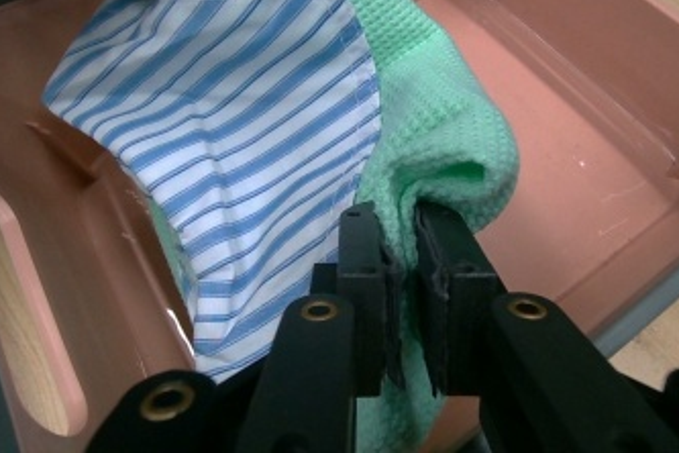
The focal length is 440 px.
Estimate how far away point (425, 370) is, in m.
0.09
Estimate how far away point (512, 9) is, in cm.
25.4
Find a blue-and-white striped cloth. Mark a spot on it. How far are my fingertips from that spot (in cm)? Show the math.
Where the fingertips would meet: at (395, 233), depth ≈ 11.2 cm
Blue-and-white striped cloth: at (215, 76), depth ≈ 12.6 cm
Forward = object depth - fingertip depth = 12.6 - 11.2 = 1.4 cm
Right of the fingertips ≈ -5.0 cm
Down from the fingertips ≈ -4.4 cm
Total distance = √(forward² + right² + down²) = √(1.4² + (-5.0)² + (-4.4)²) = 6.8 cm
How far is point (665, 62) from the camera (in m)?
0.20
